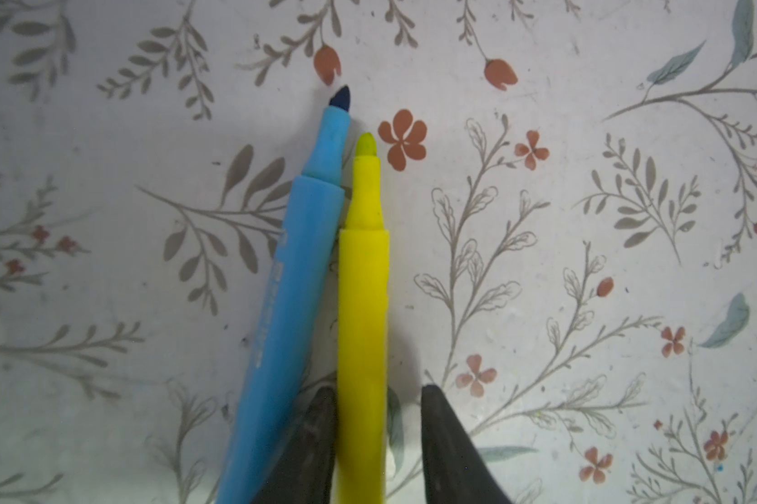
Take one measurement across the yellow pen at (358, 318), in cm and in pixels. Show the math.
Actual size ~ 1.3 cm
Edges: (338, 318), (386, 319)
Size in pixels = sqrt((386 - 338)**2 + (319 - 318)**2) = 48 px
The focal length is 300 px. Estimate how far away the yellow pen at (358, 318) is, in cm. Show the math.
Distance = focal length * actual size / size in pixels = 300 * 1.3 / 48 = 8.1 cm
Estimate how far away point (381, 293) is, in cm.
8.5
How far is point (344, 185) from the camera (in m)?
0.095
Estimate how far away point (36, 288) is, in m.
0.083
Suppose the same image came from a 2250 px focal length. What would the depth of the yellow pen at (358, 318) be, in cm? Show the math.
Distance = focal length * actual size / size in pixels = 2250 * 1.3 / 48 = 60.9 cm
